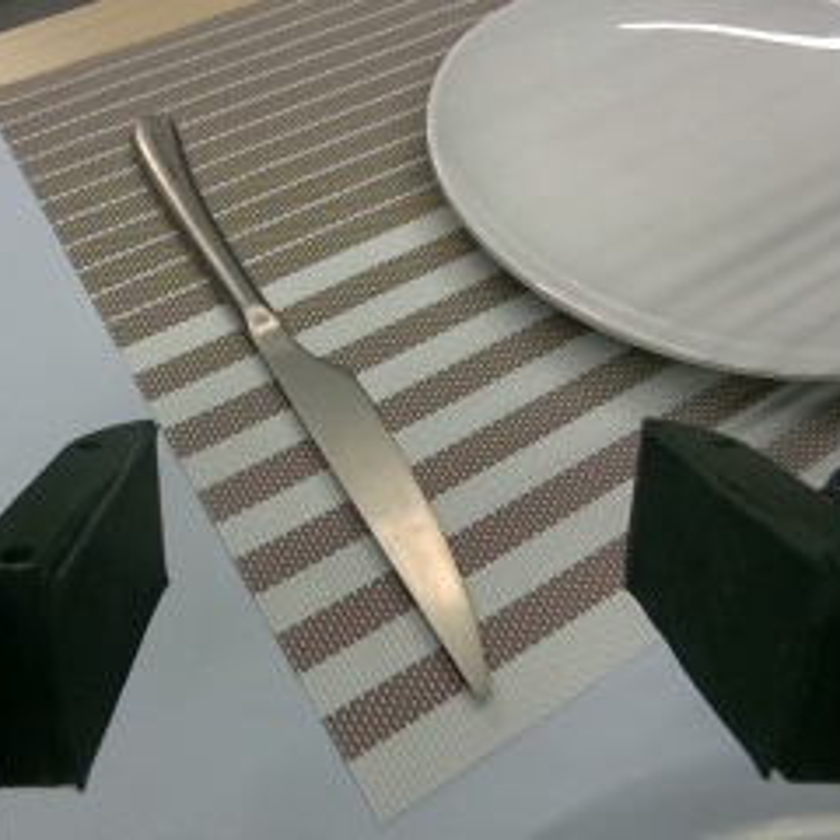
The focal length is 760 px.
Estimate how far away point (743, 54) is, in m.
0.296
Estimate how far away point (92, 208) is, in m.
0.267
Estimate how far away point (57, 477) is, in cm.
8.1
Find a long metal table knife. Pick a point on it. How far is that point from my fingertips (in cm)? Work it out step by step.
Where the fingertips would meet: pixel (401, 472), depth ≈ 11.4 cm
Long metal table knife: pixel (327, 393), depth ≈ 22.0 cm
Forward = object depth − fingertip depth = 22.0 − 11.4 = 10.6 cm
Right of the fingertips ≈ -1.2 cm
Down from the fingertips ≈ -1.6 cm
Total distance = √(forward² + right² + down²) = √(10.6² + (-1.2)² + (-1.6)²) = 10.8 cm
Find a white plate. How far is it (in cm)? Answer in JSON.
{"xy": [733, 166], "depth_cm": 26.6}
